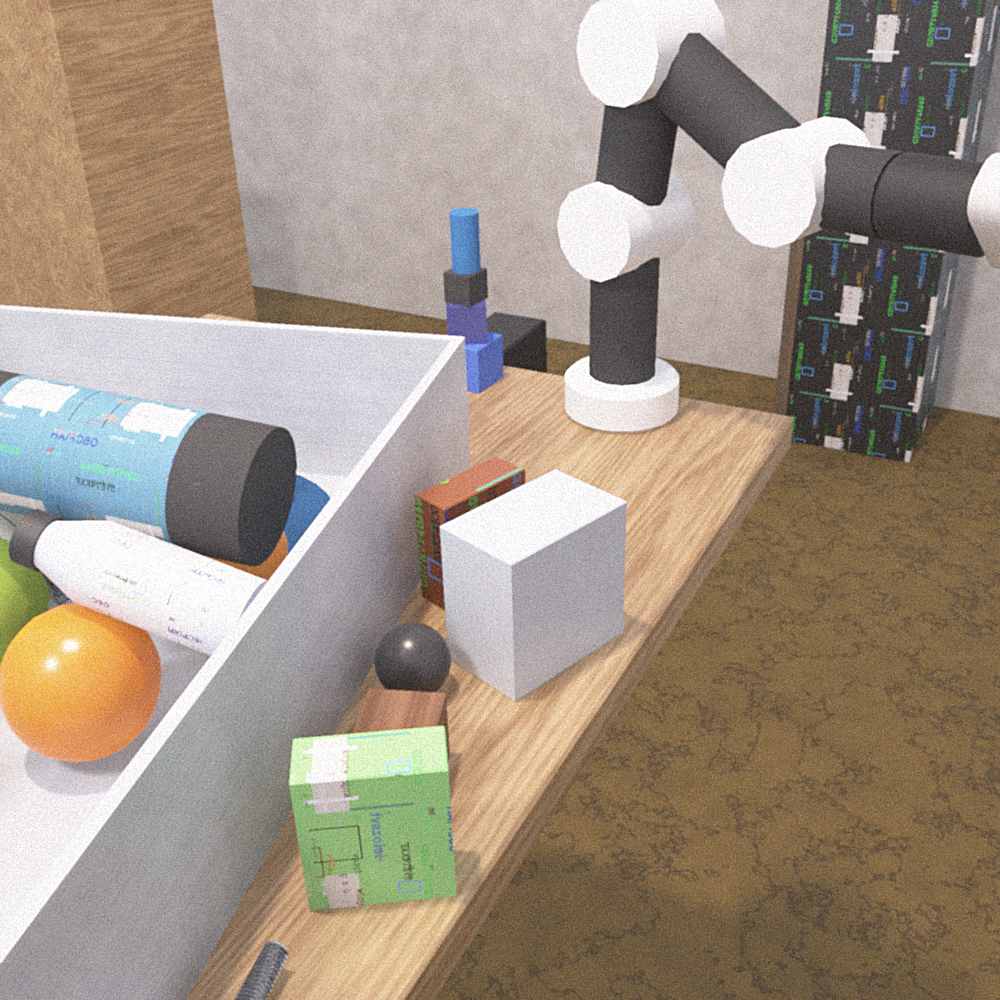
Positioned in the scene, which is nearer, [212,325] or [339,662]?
[339,662]

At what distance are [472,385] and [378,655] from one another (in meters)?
0.417

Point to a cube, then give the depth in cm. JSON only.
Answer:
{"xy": [467, 322], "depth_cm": 98.3}

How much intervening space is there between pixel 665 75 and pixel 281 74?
3.073 m

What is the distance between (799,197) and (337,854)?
0.499 m

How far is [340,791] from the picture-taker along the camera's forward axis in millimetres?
484

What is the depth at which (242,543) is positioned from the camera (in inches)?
23.16

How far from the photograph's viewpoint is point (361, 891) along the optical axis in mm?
514

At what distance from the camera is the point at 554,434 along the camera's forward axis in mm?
929

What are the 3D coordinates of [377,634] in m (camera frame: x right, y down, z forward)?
(-0.072, 0.079, 0.675)

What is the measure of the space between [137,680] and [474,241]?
513mm

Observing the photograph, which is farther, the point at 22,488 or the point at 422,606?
the point at 422,606

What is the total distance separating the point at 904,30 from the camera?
233.0 cm

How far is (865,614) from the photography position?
7.281 feet

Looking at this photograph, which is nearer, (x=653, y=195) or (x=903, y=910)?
(x=653, y=195)

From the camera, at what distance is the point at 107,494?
1.931 feet

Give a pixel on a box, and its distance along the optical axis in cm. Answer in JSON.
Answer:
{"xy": [534, 581], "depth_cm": 61.3}

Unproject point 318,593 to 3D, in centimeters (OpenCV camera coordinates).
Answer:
(-9.1, 4.7, 57.8)

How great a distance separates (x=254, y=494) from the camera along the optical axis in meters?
0.591
